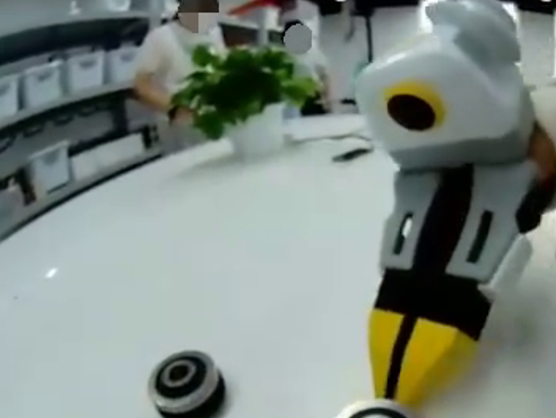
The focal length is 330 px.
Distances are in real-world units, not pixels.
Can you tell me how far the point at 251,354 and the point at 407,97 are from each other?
0.535 ft

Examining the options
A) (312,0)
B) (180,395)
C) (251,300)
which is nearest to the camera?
(180,395)

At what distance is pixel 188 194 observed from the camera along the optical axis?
1.970ft

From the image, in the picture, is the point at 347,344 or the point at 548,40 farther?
the point at 548,40

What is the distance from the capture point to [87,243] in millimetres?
474

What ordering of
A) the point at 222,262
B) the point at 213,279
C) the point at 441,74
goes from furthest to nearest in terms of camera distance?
the point at 222,262
the point at 213,279
the point at 441,74

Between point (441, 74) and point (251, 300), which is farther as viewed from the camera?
point (251, 300)

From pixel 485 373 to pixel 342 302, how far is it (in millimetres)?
109

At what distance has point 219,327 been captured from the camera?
0.721ft

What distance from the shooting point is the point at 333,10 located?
4663mm

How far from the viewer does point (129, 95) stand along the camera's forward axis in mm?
2623

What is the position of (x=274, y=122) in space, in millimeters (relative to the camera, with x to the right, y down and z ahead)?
(-16, -218, 830)

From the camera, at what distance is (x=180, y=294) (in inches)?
10.76

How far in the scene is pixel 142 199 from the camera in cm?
66.0

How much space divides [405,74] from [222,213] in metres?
0.360

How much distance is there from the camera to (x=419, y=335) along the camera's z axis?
0.123 m

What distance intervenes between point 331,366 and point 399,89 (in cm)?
14.4

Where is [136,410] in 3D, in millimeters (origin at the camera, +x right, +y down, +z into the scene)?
(-91, 107, 158)

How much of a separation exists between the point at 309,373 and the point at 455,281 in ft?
0.308

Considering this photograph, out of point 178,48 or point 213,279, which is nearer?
point 213,279

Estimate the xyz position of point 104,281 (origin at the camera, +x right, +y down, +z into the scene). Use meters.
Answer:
(-0.195, 0.067, 0.329)

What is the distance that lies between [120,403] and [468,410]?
19.7cm

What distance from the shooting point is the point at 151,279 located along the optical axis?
30.9cm
